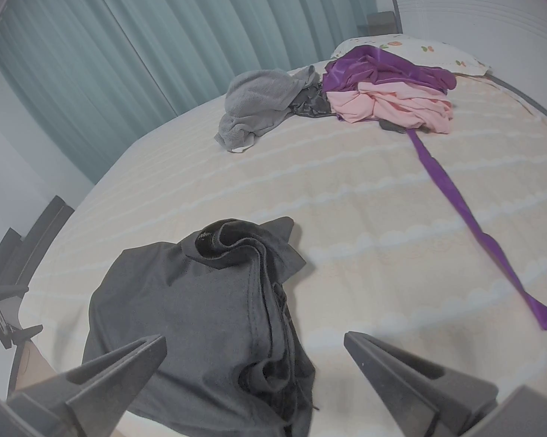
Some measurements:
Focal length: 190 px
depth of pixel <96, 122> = 52.0in.
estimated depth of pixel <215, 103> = 38.1in.
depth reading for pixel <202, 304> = 6.2in.
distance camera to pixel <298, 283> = 6.7in.
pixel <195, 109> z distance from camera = 43.1in.
